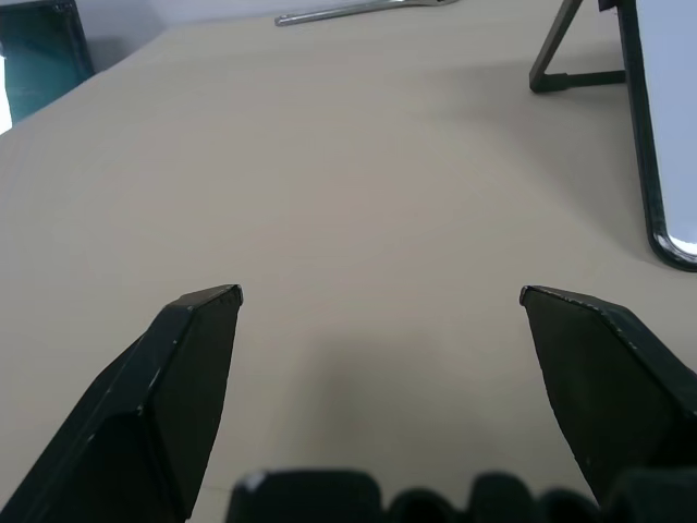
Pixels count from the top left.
Q1. I'm trying to figure out if the point at 667,213 or the point at 229,289 is closer to the camera. Which?
1. the point at 229,289
2. the point at 667,213
A1. 1

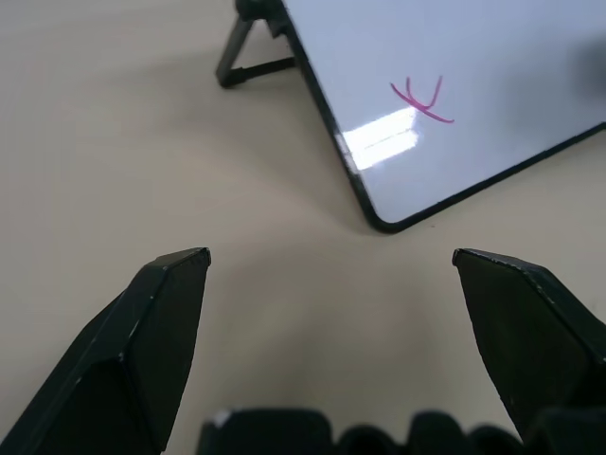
Q2. I'm trying to figure out if the point at 325,56 or the point at 576,332 is closer to the camera. Which?
1. the point at 576,332
2. the point at 325,56
A2. 1

